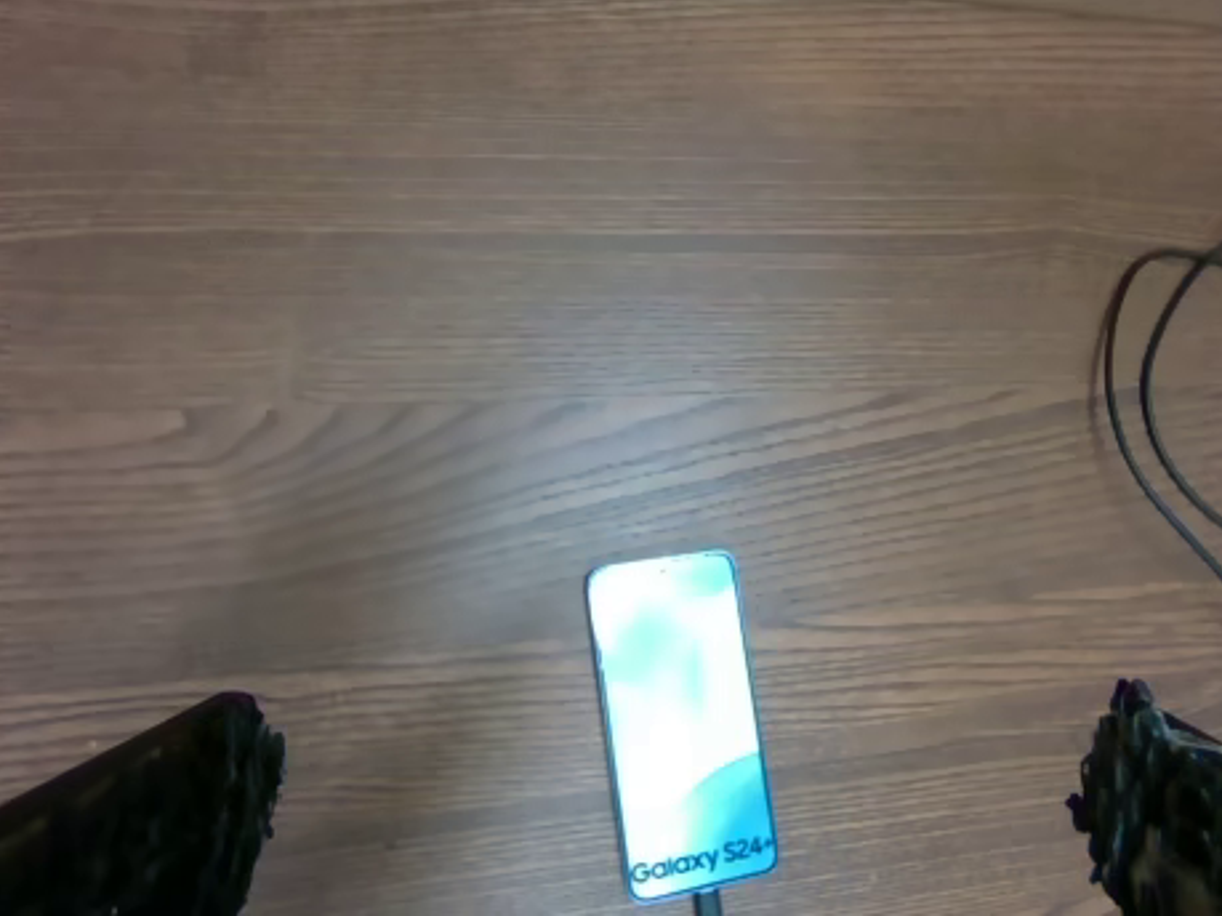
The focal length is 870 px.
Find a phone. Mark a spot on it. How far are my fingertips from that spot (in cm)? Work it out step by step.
Where the fingertips would meet: pixel (686, 744), depth ≈ 9.5 cm
Phone: pixel (685, 725), depth ≈ 41.8 cm
Ahead = object depth − fingertip depth = 41.8 − 9.5 = 32.3 cm
Right of the fingertips ≈ -0.4 cm
Down from the fingertips ≈ 10.5 cm
Straight-line distance = √(ahead² + right² + down²) = √(32.3² + (-0.4)² + 10.5²) = 34.0 cm
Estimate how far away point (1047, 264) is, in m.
0.532
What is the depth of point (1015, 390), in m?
0.510
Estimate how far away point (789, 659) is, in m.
0.448
